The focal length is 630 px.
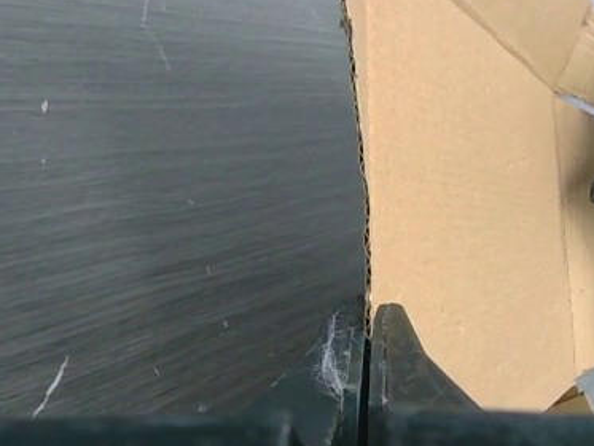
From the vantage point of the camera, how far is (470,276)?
23.8 cm

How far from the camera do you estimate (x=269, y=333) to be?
0.31m

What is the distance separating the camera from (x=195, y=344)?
0.28 meters

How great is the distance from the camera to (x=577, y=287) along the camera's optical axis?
1.149ft

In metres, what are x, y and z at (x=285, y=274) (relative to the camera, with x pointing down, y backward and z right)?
(0.027, -0.334, -0.005)

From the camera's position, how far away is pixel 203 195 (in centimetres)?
32.1

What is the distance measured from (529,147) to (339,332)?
22.3 cm

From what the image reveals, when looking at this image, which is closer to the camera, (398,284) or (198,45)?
(398,284)

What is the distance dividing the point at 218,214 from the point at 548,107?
18.9cm

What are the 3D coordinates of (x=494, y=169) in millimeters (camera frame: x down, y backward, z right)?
(-23, -267, 87)

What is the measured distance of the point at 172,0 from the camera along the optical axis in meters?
0.37

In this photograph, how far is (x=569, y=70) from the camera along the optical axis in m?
0.35

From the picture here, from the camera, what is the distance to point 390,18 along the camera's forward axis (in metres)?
0.20

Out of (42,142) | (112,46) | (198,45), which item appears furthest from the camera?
(198,45)

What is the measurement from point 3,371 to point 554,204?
0.27 m

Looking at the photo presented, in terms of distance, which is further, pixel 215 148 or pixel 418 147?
pixel 215 148

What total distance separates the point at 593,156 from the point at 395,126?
252mm

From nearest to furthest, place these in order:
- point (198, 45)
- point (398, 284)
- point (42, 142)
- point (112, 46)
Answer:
point (398, 284) < point (42, 142) < point (112, 46) < point (198, 45)

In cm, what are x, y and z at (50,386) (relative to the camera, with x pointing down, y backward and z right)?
(5.9, -23.3, -8.8)

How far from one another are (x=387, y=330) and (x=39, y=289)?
0.558ft

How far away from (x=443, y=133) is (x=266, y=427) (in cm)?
20.3

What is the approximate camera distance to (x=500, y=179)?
0.27 meters

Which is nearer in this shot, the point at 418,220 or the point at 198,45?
the point at 418,220
